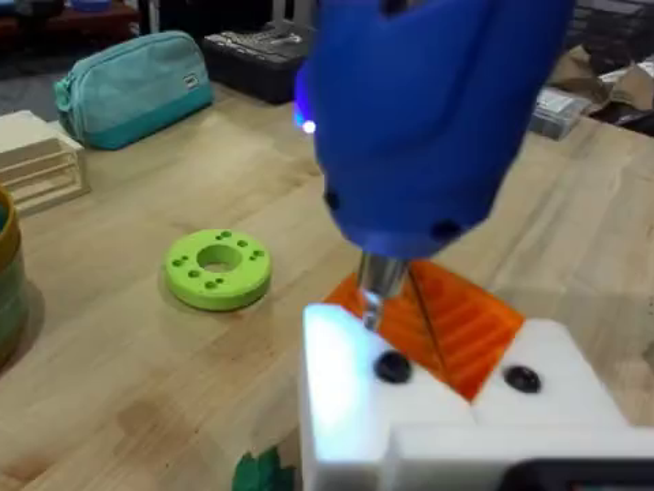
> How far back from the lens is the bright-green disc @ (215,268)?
0.424 meters.
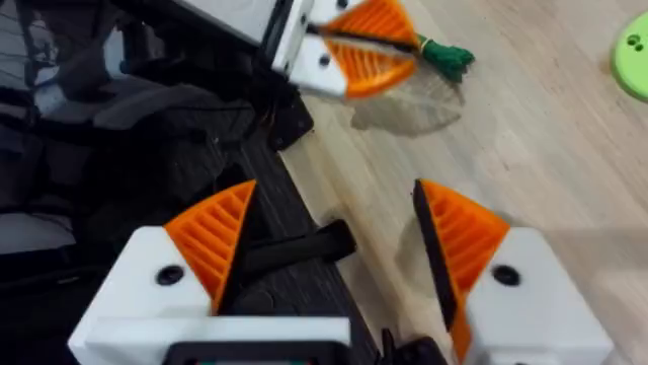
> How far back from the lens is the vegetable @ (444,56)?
0.411 meters.
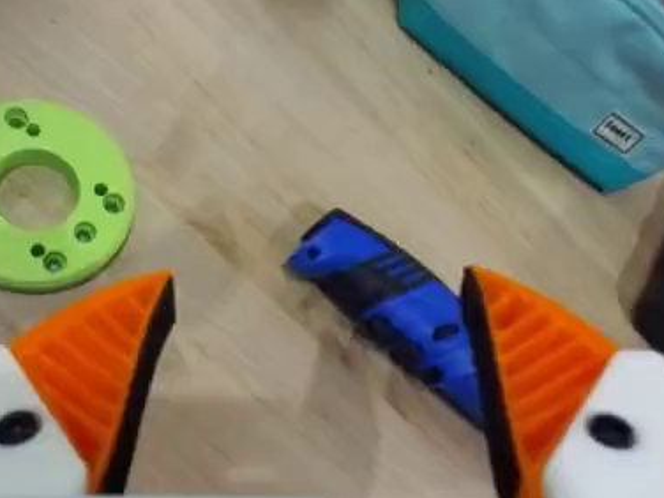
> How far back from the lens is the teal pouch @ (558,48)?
0.404 meters.
